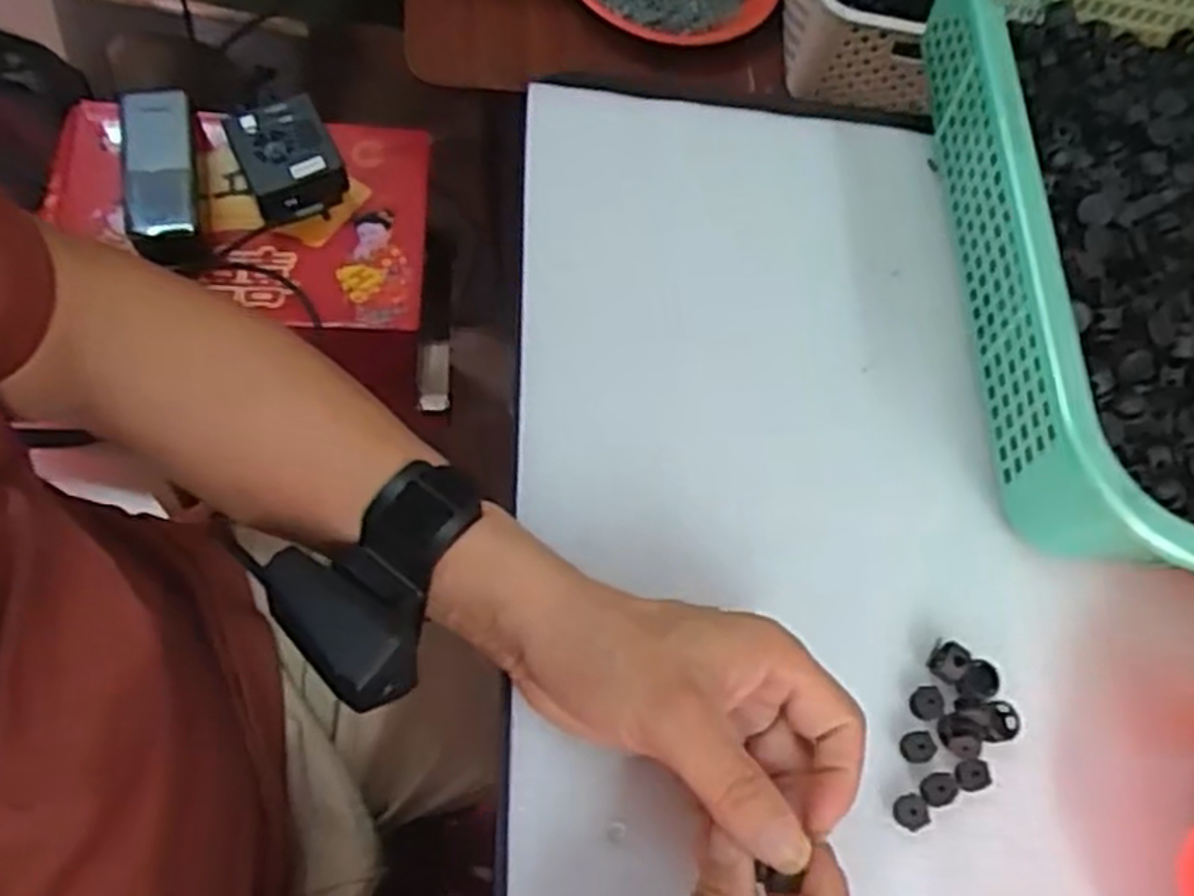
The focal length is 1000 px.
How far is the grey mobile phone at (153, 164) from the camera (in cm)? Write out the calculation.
Edges: (153, 91), (162, 234)
Real size parallel to the image plane ≈ 11.0 cm
Apparent size = √((162 - 153)² + (234 - 91)²) = 143 px
Distance = focal length × real size / apparent size = 1000 × 11.0 / 143 = 76.9 cm
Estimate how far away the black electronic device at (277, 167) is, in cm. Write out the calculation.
Edges: (264, 105), (312, 215)
Real size parallel to the image plane ≈ 9.5 cm
Apparent size = √((312 - 264)² + (215 - 105)²) = 120 px
Distance = focal length × real size / apparent size = 1000 × 9.5 / 120 = 79.2 cm
